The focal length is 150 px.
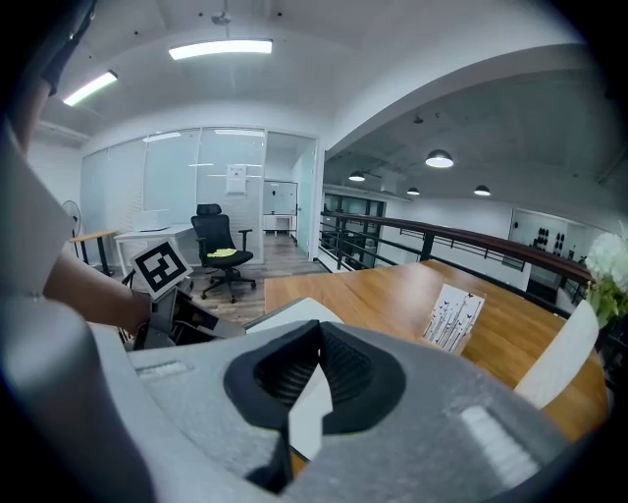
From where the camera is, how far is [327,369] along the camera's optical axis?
8.7cm

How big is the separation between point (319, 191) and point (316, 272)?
4.901 feet

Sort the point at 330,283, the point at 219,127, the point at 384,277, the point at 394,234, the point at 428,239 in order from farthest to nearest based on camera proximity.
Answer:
1. the point at 394,234
2. the point at 219,127
3. the point at 428,239
4. the point at 384,277
5. the point at 330,283

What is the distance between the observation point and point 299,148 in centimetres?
285.0

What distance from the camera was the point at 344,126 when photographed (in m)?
1.915

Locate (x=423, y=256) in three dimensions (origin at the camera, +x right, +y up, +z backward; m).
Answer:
(0.820, -0.069, -1.005)

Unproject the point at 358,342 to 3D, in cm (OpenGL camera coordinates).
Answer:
(2.2, -5.1, -7.1)

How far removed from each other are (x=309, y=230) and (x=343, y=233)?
0.837 meters

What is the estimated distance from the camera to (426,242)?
993 millimetres

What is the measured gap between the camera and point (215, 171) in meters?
2.021

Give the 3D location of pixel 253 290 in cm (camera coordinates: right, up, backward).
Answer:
(-82.3, -54.7, -179.4)

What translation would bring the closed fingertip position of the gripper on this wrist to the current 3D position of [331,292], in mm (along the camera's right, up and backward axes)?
(50, -85, -345)

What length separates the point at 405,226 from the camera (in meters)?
1.164

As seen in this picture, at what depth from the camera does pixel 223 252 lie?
1704mm

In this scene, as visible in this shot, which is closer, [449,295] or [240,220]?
[449,295]

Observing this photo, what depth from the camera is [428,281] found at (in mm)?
538

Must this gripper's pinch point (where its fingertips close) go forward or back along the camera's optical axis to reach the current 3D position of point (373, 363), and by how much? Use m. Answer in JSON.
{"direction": "back", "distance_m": 0.053}

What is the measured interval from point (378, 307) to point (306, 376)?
0.354 metres

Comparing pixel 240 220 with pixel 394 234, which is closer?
pixel 240 220

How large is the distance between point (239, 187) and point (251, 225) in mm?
683

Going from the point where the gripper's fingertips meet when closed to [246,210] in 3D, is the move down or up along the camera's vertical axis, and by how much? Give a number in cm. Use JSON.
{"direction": "up", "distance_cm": 68.9}

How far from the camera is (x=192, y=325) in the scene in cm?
15.9

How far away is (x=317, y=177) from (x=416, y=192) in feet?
14.402

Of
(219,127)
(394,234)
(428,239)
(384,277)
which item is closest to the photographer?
(384,277)

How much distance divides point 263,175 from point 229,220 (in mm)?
986

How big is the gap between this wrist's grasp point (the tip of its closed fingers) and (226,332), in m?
0.166

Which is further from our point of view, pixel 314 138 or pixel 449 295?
pixel 314 138
